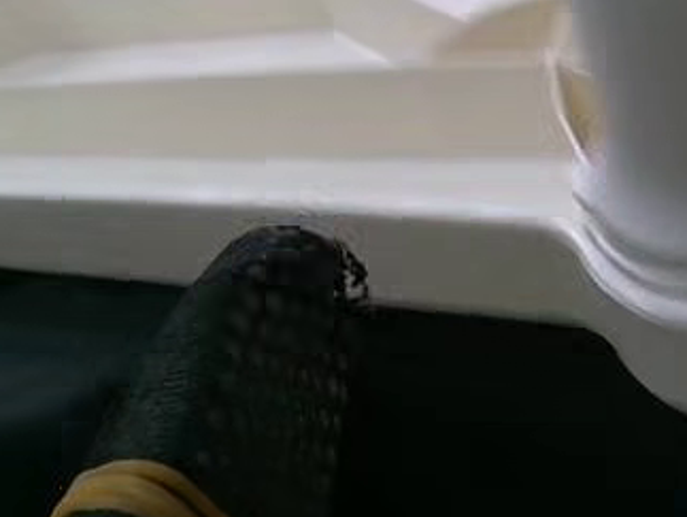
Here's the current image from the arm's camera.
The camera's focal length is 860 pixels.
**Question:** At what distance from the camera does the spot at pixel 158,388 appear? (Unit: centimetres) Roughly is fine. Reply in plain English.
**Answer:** Relative to the camera, the spot at pixel 158,388 sits at a depth of 8 centimetres.

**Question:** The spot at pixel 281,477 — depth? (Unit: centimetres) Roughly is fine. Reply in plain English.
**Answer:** The scene depth at the spot at pixel 281,477 is 8 centimetres.

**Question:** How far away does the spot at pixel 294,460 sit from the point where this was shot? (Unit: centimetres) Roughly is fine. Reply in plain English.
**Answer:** In this image, the depth of the spot at pixel 294,460 is roughly 8 centimetres.

